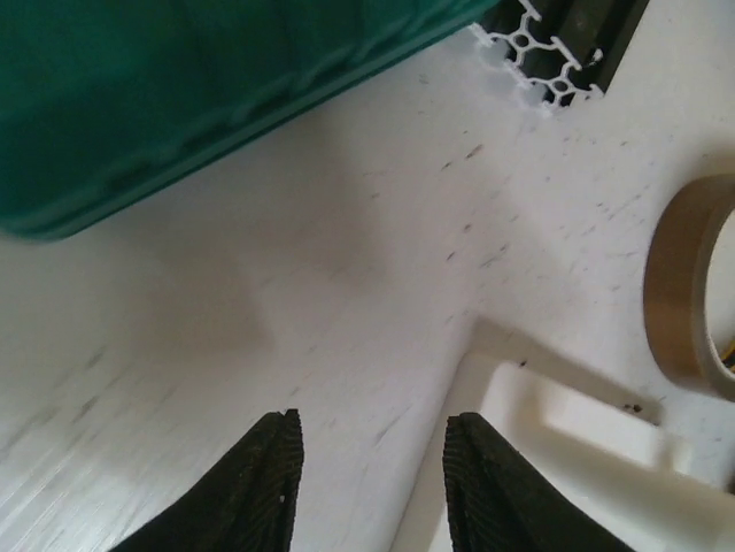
Euclidean distance the worktop located at 345,253 to the white fixture located at 574,460 ... 10.6 cm.
distance camera to the worktop located at 345,253 ... 12.3 cm.
distant one of the surface at 316,276, the white fixture located at 574,460 ... The white fixture located at 574,460.
the surface at 66,324 observed depth ... 9.5 cm.
farthest of the surface at 187,275 and the surface at 391,395 ... The surface at 391,395.
the surface at 350,61 depth from viewpoint ... 8.1 cm.
the surface at 424,474 depth estimate ... 14.0 cm.
